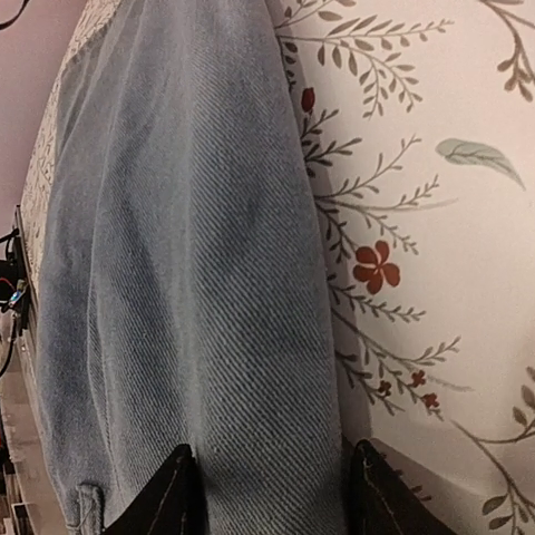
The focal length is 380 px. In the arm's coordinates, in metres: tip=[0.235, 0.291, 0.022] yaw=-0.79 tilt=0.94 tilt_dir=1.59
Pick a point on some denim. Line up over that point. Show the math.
Denim: at (225, 368)
Going straight down, the gripper lands at: (273, 459)
Error right in the picture: about -0.008 m
Error up in the picture: about 0.026 m
Picture right, in the arm's axes = (cos(yaw), sin(yaw)) = (cos(-0.79), sin(-0.79)) = (0.704, -0.710)
Picture up, in the arm's axes = (-sin(yaw), cos(yaw)) = (0.710, 0.704)
Move = error right * picture right + error up * picture up = -0.008 * (0.704, -0.710) + 0.026 * (0.710, 0.704) = (0.013, 0.024) m
Goal = tip + move = (0.235, 0.291) + (0.013, 0.024) = (0.248, 0.315) m
Length of the move = sqrt(0.013^2 + 0.024^2) = 0.027 m
Already lined up (within 0.02 m)? 0.027 >= 0.02, so no
